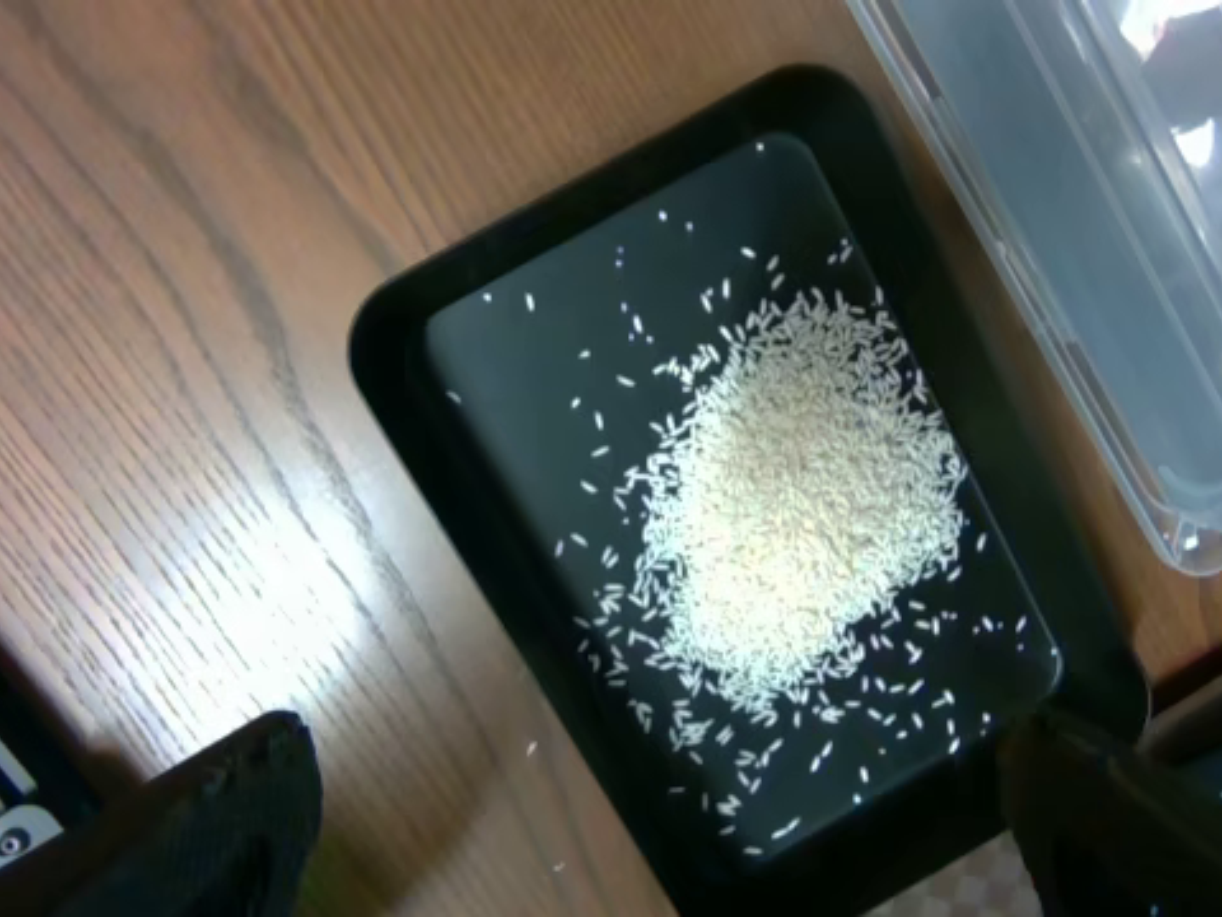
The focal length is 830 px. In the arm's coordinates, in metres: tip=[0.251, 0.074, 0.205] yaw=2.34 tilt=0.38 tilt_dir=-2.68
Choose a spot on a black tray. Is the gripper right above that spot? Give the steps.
Black tray: at (408, 332)
Going straight down, the gripper lands at: (583, 495)
Error right in the picture ≈ -0.061 m
Error up in the picture ≈ 0.059 m
Picture right, in the arm's axes = (cos(yaw), sin(yaw)) = (cos(2.34), sin(2.34)) = (-0.696, 0.718)
Picture up, in the arm's axes = (-sin(yaw), cos(yaw)) = (-0.718, -0.696)
Move = error right × picture right + error up × picture up = -0.061 × (-0.696, 0.718) + 0.059 × (-0.718, -0.696) = (0.000, -0.085) m
Target = tip + move = (0.251, 0.074) + (0.000, -0.085) = (0.251, -0.011) m
Distance to move = √(0.000² + (-0.085)²) = 0.085 m
Lined up (within 0.02 m)? 0.085 ≥ 0.02, so no
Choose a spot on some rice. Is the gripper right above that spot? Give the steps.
Rice: at (790, 497)
Going straight down, the gripper lands at: (583, 495)
Error right in the picture ≈ 0.077 m
Error up in the picture ≈ -0.001 m
Picture right, in the arm's axes = (cos(yaw), sin(yaw)) = (cos(2.34), sin(2.34)) = (-0.696, 0.718)
Picture up, in the arm's axes = (-sin(yaw), cos(yaw)) = (-0.718, -0.696)
Move = error right × picture right + error up × picture up = 0.077 × (-0.696, 0.718) + (-0.001) × (-0.718, -0.696) = (-0.053, 0.056) m
Target = tip + move = (0.251, 0.074) + (-0.053, 0.056) = (0.198, 0.130) m
Distance to move = √((-0.053)² + 0.056²) = 0.077 m
Lined up (within 0.02 m)? 0.077 ≥ 0.02, so no
